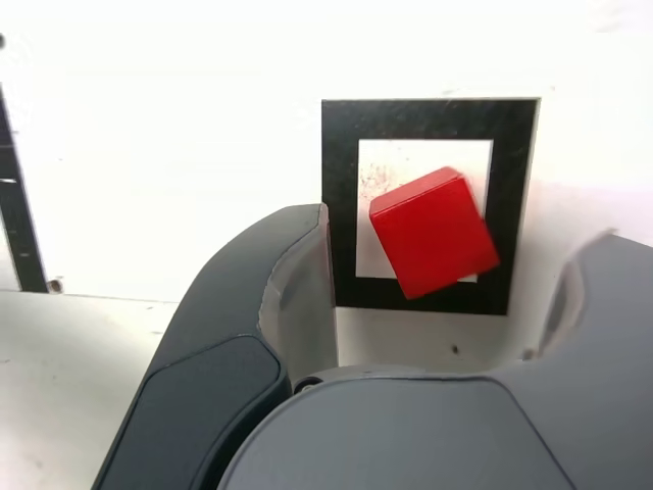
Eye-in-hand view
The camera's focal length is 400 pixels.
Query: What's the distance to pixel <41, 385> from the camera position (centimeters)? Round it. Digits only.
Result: 26
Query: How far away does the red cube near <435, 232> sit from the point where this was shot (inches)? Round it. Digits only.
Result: 6
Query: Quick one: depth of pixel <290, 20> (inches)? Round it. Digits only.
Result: 7
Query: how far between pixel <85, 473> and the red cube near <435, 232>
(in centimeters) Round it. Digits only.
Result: 30
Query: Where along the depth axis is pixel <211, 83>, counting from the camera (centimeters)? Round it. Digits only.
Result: 19
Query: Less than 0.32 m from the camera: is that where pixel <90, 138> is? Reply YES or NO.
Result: YES
